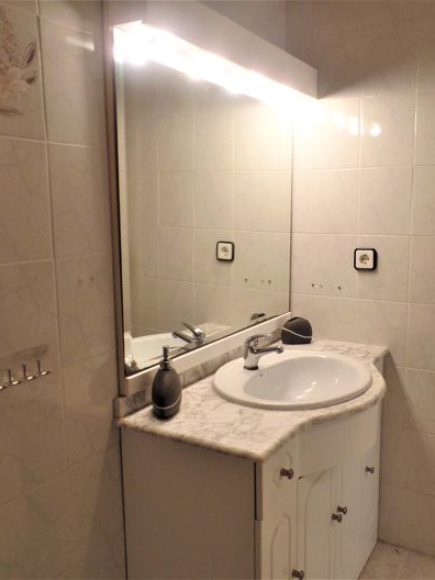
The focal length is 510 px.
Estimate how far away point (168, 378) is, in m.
1.323
